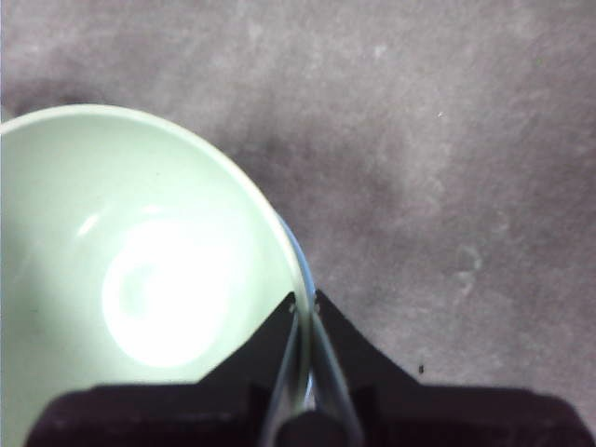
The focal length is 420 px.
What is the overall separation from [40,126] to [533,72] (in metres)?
0.220

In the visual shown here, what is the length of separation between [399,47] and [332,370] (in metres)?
0.200

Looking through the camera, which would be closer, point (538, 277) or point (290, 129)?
point (538, 277)

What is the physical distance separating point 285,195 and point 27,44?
0.219m

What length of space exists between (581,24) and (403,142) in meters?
0.110

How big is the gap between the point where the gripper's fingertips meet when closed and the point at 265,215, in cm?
3.5

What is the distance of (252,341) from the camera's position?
97 mm

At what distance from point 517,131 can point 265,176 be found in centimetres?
13.0

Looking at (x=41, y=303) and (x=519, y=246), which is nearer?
(x=41, y=303)

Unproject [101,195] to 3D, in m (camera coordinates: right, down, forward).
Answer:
(-0.077, -0.010, 0.159)

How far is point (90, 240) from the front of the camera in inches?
6.51

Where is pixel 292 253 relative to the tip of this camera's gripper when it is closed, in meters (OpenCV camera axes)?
(-0.005, -0.020, 0.001)

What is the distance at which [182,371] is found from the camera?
0.556ft

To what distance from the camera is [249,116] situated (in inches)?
9.58

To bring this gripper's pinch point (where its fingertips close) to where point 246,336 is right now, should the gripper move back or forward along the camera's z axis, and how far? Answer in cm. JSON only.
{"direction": "forward", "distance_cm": 3.8}

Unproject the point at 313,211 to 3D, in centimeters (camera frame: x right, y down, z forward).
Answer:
(0.4, -0.5, 22.3)

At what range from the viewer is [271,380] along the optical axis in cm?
8.1

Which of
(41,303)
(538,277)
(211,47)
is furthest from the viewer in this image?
(211,47)

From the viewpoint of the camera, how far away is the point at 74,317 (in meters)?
0.166

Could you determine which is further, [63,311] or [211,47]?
[211,47]

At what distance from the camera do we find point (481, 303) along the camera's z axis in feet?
0.641

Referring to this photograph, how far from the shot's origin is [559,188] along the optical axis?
19.9cm

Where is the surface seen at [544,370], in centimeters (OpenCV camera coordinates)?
(10.5, 6.5, 18.5)

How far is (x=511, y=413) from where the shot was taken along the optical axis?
5.4cm

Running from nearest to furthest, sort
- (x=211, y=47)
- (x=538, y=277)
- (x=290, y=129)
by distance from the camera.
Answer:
1. (x=538, y=277)
2. (x=290, y=129)
3. (x=211, y=47)

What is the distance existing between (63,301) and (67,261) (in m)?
0.016

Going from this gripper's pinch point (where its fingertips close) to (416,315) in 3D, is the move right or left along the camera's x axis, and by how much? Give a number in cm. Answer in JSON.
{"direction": "right", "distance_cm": 5.2}
